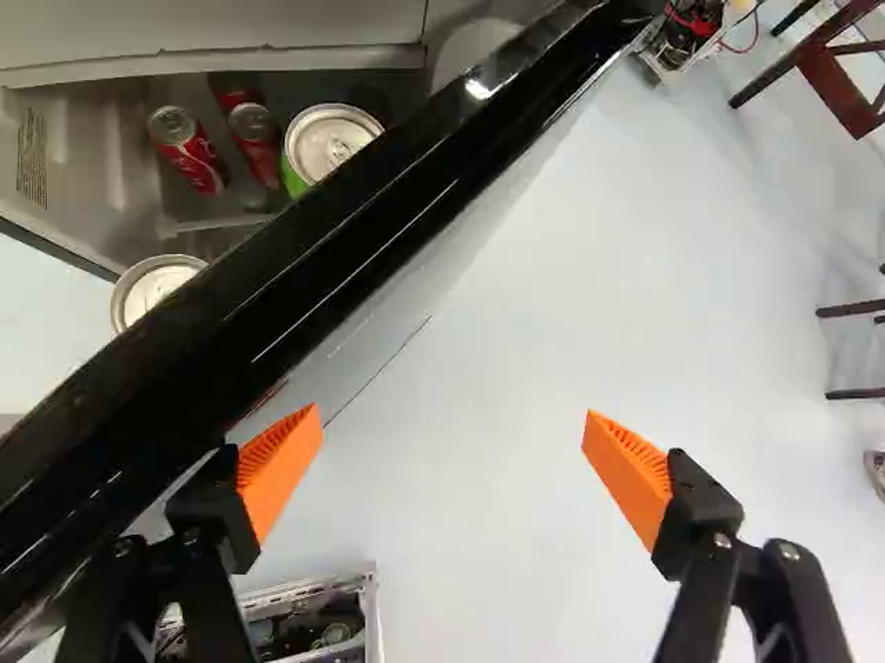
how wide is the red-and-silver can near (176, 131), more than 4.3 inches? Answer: nope
